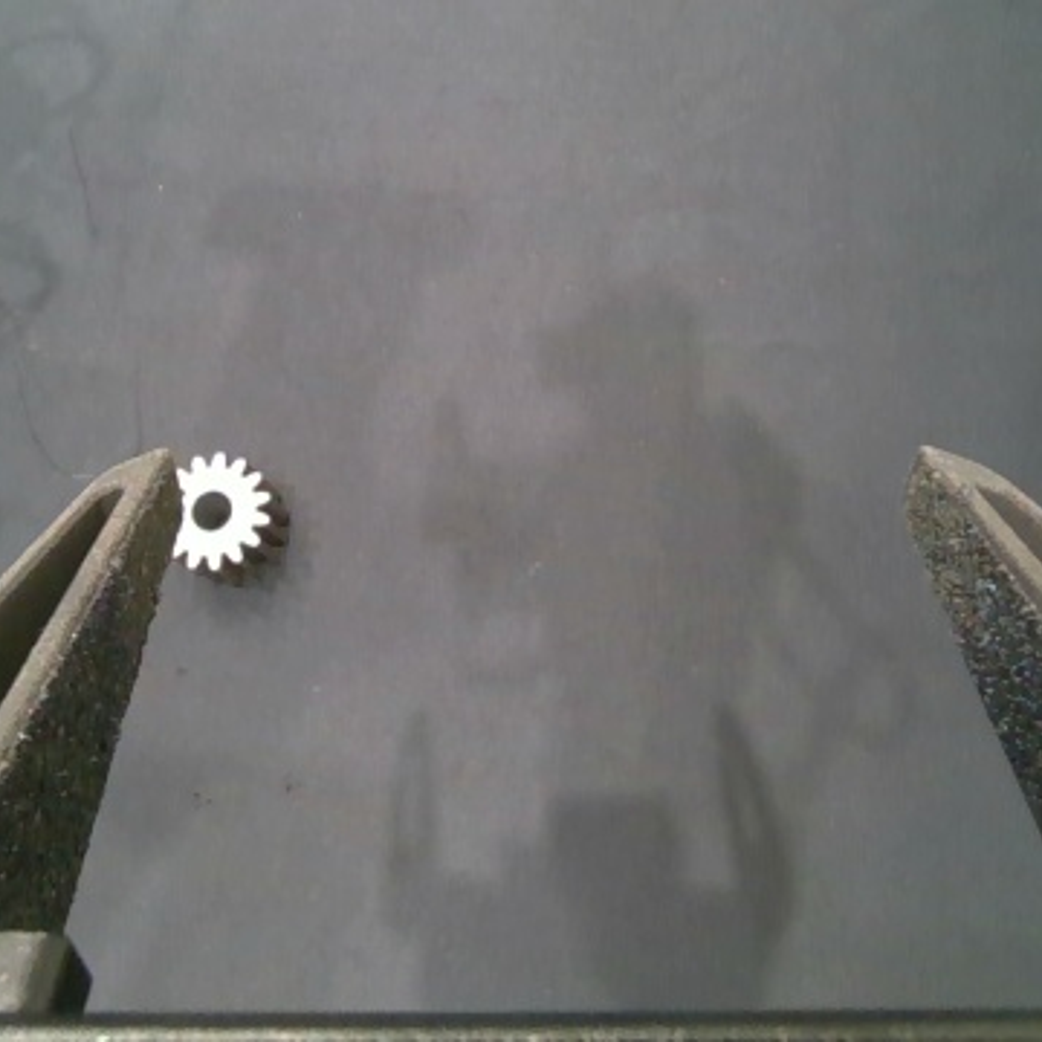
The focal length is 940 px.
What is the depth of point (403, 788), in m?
0.322
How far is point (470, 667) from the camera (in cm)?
33.0
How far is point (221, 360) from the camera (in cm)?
37.2
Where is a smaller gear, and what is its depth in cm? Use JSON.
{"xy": [233, 525], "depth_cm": 32.5}
